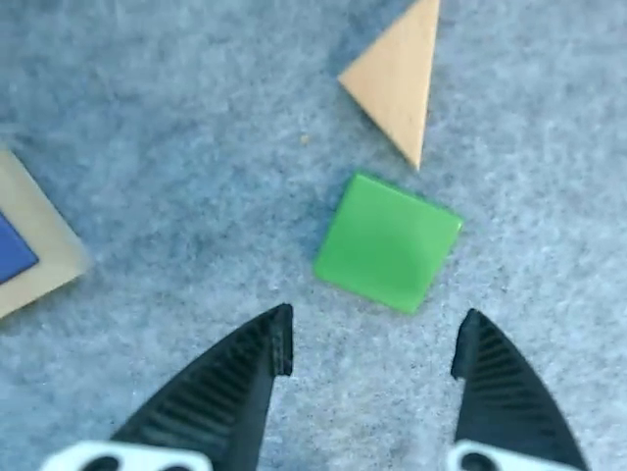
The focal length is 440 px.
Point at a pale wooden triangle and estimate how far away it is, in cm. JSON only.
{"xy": [397, 78], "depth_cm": 11.4}
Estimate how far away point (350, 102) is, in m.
0.127
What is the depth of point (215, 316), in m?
0.151
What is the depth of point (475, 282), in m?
0.144
